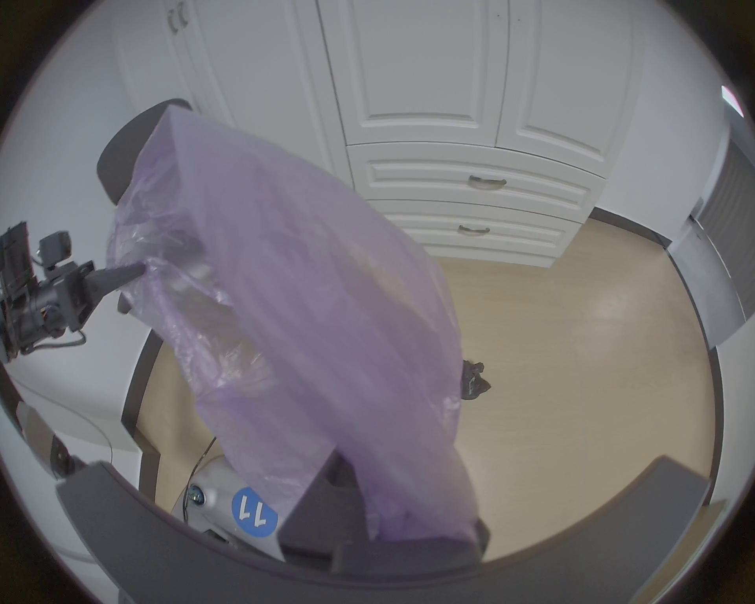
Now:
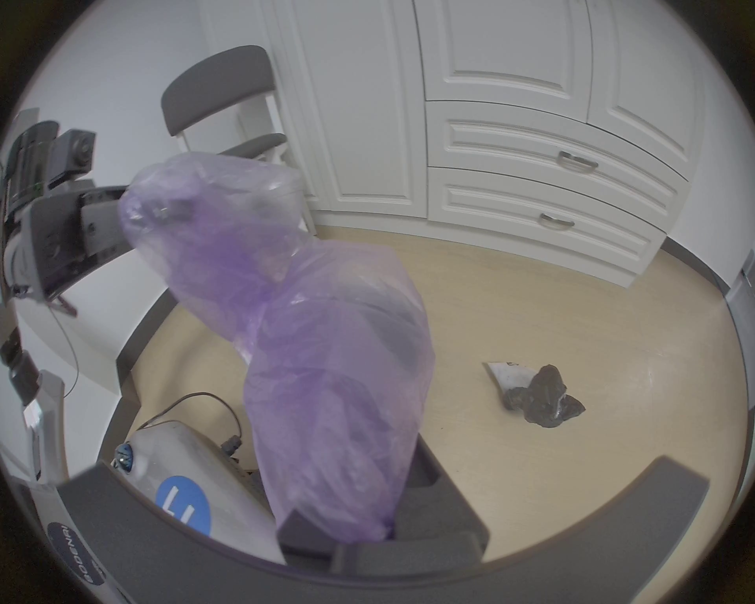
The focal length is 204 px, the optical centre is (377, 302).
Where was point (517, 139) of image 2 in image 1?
[430, 170]
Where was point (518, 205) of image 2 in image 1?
[437, 221]
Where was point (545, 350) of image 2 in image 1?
[469, 338]
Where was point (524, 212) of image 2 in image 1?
[443, 226]
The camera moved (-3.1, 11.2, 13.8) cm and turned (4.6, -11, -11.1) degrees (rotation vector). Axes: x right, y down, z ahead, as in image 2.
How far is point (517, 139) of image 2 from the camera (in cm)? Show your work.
Same point in image 1: (430, 170)
Lens distortion: too large to triangulate
Estimated depth: about 35.1 cm
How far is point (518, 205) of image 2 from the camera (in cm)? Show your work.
Same point in image 1: (437, 221)
Lens distortion: too large to triangulate
Estimated depth: about 47.8 cm
